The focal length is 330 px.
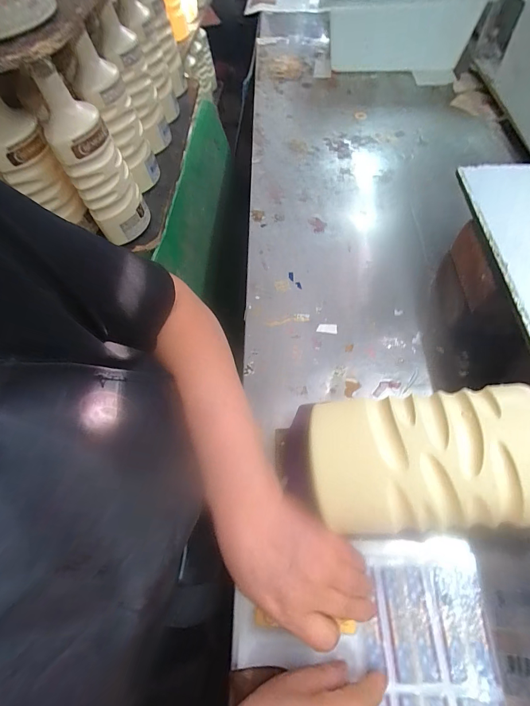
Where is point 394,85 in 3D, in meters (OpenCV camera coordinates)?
(0.303, -0.628, 0.778)

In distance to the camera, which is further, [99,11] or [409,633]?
[99,11]

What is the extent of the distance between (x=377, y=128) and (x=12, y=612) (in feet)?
2.933

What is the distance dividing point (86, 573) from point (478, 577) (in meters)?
0.349

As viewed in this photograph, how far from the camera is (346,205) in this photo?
1.999ft

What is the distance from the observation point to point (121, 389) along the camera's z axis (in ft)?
0.791

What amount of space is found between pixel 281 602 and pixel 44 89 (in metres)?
0.581

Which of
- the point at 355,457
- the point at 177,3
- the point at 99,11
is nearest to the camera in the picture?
the point at 355,457

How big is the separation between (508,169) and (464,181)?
0.236 ft

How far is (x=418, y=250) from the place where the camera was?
545 millimetres

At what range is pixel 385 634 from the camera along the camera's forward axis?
0.305 meters

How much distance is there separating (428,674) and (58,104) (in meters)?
0.703

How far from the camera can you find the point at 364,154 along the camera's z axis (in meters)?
0.678

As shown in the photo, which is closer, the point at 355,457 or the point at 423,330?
the point at 355,457

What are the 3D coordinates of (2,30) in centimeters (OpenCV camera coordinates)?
(-24.9, -30.7, 31.5)

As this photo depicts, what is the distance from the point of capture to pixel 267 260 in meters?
0.547

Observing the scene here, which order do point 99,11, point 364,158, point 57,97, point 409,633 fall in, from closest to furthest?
point 409,633 → point 57,97 → point 99,11 → point 364,158

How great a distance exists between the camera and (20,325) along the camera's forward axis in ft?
0.598

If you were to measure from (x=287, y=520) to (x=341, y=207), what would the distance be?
538mm

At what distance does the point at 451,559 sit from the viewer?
1.073 ft

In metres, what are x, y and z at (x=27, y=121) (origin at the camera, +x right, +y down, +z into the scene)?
(-0.306, -0.298, 0.427)

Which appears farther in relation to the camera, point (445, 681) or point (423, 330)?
point (423, 330)

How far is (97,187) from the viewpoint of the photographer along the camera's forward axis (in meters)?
0.472
